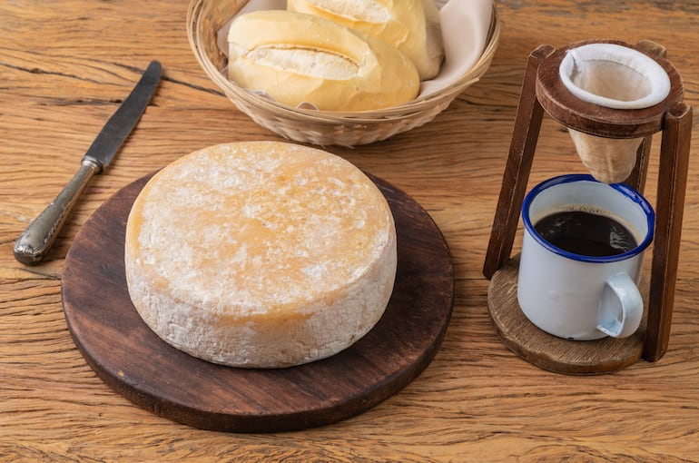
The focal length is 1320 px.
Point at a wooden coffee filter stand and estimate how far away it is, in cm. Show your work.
Pixel: (665, 211)
Opposite edges: (575, 372), (611, 43)
Apparent span = √((611 − 575)² + (372 − 43)²) = 331 px
Real span ≈ 19.2 cm
Distance from the camera = focal length × real span / apparent span = 1320 × 19.2 / 331 = 76.6 cm
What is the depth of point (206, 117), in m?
0.971
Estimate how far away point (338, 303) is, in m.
0.742
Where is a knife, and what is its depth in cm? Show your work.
Pixel: (87, 170)
Opposite edges: (22, 262), (160, 64)
Apparent span = √((160 − 22)² + (262 − 64)²) = 241 px
Real span ≈ 16.6 cm
Distance from the camera = focal length × real span / apparent span = 1320 × 16.6 / 241 = 90.9 cm
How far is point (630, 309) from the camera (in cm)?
73.3
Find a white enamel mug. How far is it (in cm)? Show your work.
Pixel: (577, 276)
Opposite edges: (579, 339), (588, 176)
Apparent span = √((588 − 579)² + (339 − 176)²) = 163 px
Real span ≈ 9.5 cm
Distance from the camera = focal length × real span / apparent span = 1320 × 9.5 / 163 = 76.9 cm
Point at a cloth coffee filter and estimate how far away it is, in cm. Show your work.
Pixel: (613, 92)
Opposite edges: (609, 182), (615, 44)
Apparent span = √((615 − 609)² + (182 − 44)²) = 138 px
Real span ≈ 7.6 cm
Distance from the camera = focal length × real span / apparent span = 1320 × 7.6 / 138 = 72.7 cm
